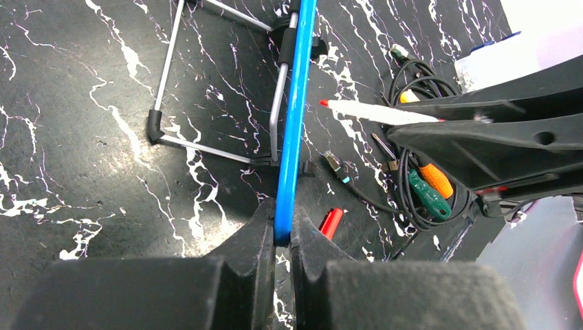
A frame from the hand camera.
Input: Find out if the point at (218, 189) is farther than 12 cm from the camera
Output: yep
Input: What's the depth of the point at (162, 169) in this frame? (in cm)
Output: About 26.8 cm.
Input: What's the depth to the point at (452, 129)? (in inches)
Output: 7.1 in, roughly.
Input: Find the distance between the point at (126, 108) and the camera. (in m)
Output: Estimated at 0.258 m.
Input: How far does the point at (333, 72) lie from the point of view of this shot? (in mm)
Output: I'd estimate 374 mm.
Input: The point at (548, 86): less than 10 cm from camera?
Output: nope
